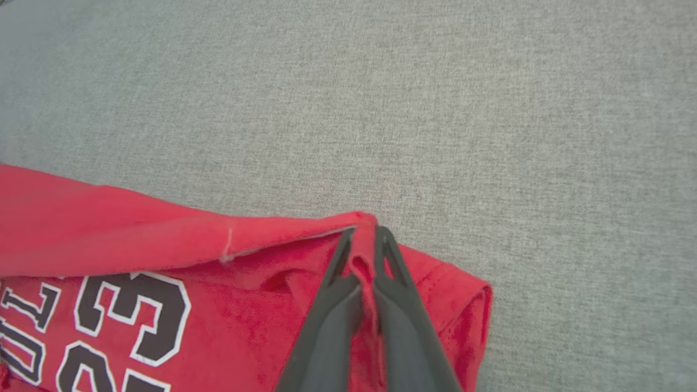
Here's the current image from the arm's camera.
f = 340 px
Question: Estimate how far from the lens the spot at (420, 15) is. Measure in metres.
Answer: 0.192

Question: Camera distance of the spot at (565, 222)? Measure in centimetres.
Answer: 13.3

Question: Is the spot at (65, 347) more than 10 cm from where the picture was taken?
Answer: yes

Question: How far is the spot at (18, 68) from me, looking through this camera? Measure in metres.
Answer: 0.323

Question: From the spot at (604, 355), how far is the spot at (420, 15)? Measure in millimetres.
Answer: 186

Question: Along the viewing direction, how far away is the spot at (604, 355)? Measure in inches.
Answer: 4.5

